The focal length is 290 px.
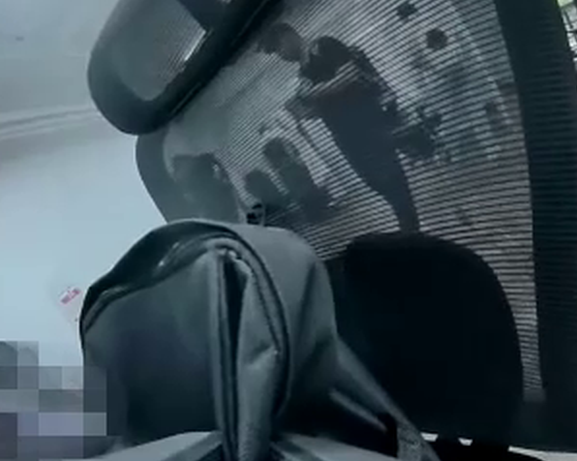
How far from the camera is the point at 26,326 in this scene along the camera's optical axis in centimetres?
181.1

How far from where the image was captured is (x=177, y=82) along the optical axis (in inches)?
13.08

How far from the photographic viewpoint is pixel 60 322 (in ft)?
6.819

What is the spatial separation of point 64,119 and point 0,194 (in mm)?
1119

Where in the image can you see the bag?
[215, 320]

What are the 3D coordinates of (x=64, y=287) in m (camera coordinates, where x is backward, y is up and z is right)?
(-2.261, -0.458, -2.106)

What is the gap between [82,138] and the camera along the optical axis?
312.6 centimetres

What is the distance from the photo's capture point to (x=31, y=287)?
6.576 ft

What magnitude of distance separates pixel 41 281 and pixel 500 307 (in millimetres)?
3079

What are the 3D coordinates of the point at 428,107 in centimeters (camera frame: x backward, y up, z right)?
(-20.4, 9.0, 10.0)

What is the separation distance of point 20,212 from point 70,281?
86.4 cm

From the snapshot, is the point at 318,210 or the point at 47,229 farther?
the point at 47,229

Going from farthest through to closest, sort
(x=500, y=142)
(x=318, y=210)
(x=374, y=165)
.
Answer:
(x=318, y=210) > (x=374, y=165) > (x=500, y=142)

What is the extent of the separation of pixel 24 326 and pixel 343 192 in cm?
284.2

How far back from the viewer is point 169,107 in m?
0.356

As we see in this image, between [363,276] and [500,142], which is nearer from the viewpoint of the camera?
[500,142]

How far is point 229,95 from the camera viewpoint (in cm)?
31.0

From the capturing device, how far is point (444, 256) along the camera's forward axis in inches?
8.76
